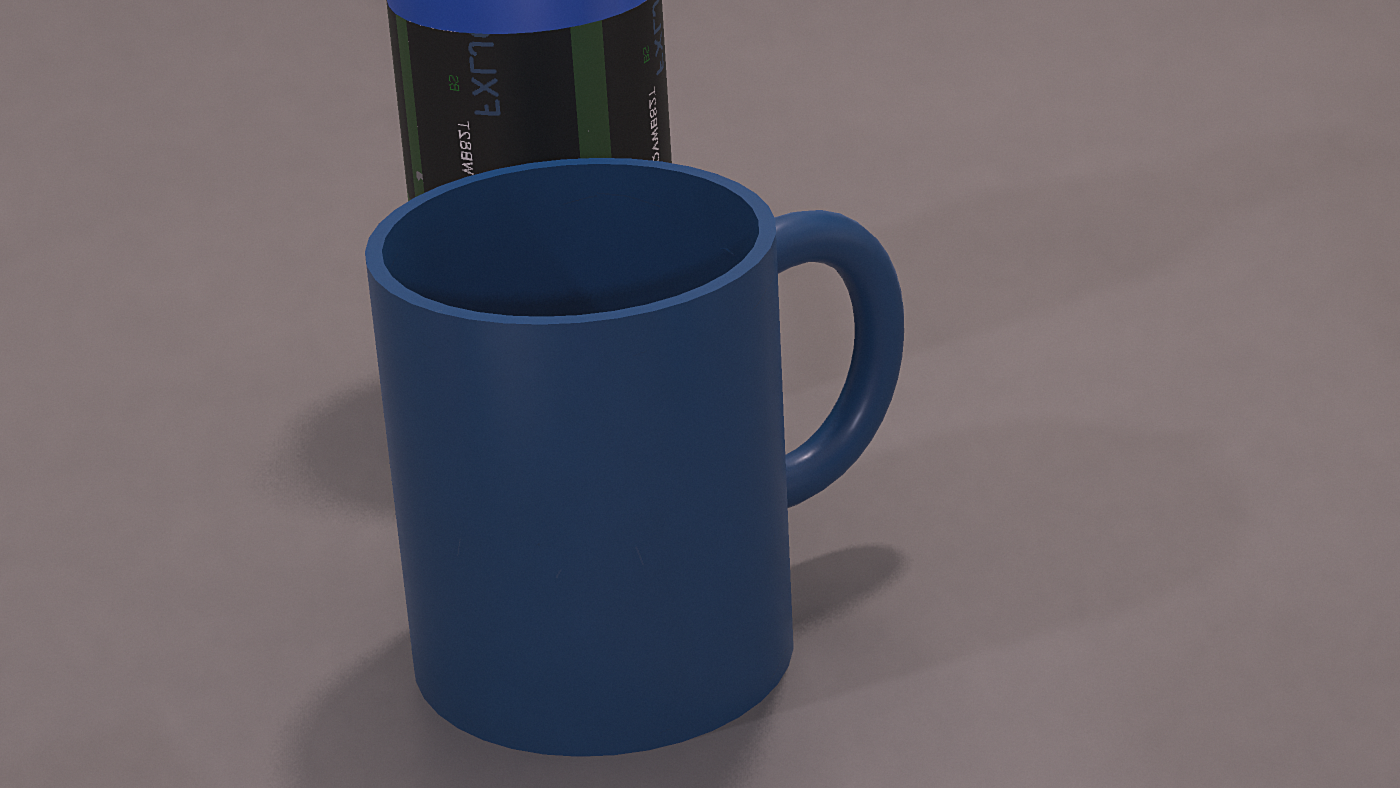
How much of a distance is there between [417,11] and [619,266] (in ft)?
0.24

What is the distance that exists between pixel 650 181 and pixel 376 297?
0.07 m

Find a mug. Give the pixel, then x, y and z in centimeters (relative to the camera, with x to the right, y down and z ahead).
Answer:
(606, 442), at (-1.6, 0.8, 45.3)

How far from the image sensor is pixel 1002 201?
2.285 ft

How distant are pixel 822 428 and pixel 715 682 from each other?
6.8 cm

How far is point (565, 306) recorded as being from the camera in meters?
0.52

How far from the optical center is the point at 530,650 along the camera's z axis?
47.3 cm

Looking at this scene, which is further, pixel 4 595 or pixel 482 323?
pixel 4 595

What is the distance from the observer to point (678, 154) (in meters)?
0.74

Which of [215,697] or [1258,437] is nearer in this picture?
[215,697]

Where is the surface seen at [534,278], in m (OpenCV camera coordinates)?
(-0.032, -0.022, 0.514)

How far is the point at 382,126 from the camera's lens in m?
0.77

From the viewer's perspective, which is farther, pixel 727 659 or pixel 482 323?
pixel 727 659

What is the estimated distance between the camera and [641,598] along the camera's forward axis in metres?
0.47

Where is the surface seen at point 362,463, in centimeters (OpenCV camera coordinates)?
(-7.3, 1.5, 58.6)

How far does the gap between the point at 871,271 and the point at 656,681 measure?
9.2 cm

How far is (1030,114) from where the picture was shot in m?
0.75

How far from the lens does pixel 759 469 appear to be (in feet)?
1.56
